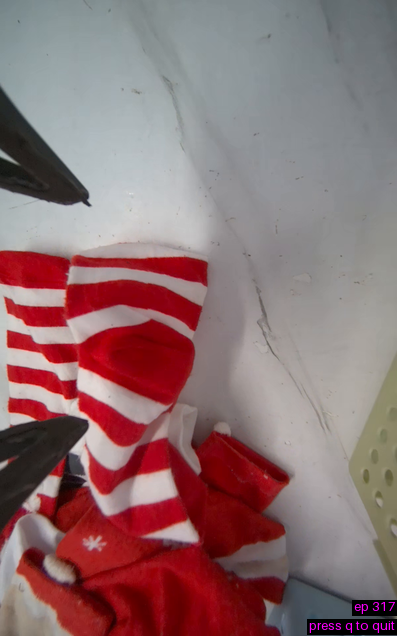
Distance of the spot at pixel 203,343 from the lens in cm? 17.0
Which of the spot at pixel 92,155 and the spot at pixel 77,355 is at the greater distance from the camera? spot at pixel 92,155
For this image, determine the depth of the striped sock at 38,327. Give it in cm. 17.5
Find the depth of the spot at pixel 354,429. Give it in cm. 15.7
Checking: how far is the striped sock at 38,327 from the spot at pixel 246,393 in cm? 15.9
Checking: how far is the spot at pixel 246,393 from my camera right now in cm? 16.8
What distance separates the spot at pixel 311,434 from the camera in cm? 16.3
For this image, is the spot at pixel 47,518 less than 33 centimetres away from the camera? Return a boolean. True
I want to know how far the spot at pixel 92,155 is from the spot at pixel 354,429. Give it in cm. 26.7
